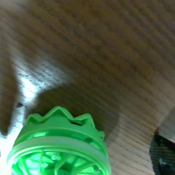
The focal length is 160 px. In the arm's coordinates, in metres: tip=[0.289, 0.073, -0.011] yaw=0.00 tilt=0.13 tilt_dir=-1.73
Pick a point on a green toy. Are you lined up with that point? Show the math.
Green toy: pixel (58, 145)
Where the gripper would land: (71, 143)
Error right in the image ≈ -0.005 m
Error up in the image ≈ 0.021 m
Image right, in the arm's axes = (cos(yaw), sin(yaw)) = (cos(0.00), sin(0.00)) = (1.000, 0.000)
Image up, in the arm's axes = (-sin(yaw), cos(yaw)) = (0.000, 1.000)
Move = error right × image right + error up × image up = -0.005 × (1.000, 0.000) + 0.021 × (0.000, 1.000) = (-0.005, 0.021) m
Target = tip + move = (0.289, 0.073) + (-0.005, 0.021) = (0.284, 0.094) m
Length of the move = √((-0.005)² + 0.021²) = 0.022 m
Lined up (within 0.02 m)? 0.022 ≥ 0.02, so no
